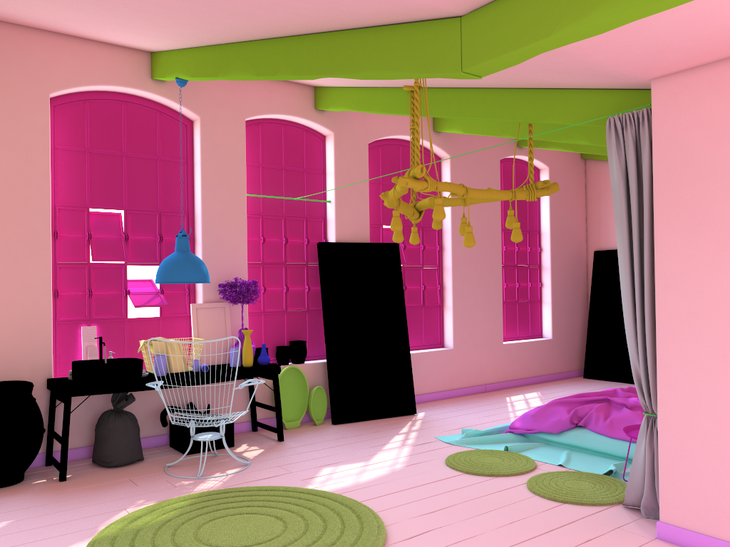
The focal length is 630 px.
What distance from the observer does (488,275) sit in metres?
9.70

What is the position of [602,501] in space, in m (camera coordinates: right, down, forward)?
(1.75, 1.62, 4.66)

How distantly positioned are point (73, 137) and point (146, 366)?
2.42 meters

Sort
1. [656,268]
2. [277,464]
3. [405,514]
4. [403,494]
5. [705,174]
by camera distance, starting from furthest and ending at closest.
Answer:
[277,464] > [403,494] > [405,514] > [656,268] > [705,174]

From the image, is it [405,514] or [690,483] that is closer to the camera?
[690,483]

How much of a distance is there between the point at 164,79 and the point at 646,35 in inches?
189

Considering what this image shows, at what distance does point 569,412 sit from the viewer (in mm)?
6338

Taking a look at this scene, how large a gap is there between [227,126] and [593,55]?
15.0 ft

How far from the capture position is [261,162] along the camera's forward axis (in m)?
7.62

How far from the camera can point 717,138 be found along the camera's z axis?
372 centimetres

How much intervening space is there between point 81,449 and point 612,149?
17.8ft

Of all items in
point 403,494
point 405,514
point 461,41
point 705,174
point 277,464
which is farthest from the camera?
point 277,464

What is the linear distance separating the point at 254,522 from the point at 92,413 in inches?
109

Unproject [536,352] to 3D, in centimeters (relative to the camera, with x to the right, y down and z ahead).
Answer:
(281, 118, 1036)

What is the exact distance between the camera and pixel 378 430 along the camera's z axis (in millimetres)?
7155

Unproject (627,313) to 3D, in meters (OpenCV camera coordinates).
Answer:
(1.78, 0.22, 4.28)

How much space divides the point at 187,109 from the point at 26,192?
6.17 feet

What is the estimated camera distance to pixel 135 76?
6.52 m

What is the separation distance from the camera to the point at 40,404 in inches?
234

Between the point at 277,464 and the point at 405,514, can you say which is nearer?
the point at 405,514

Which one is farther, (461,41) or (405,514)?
(405,514)

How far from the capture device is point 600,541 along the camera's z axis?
399 cm

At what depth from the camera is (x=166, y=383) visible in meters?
5.98
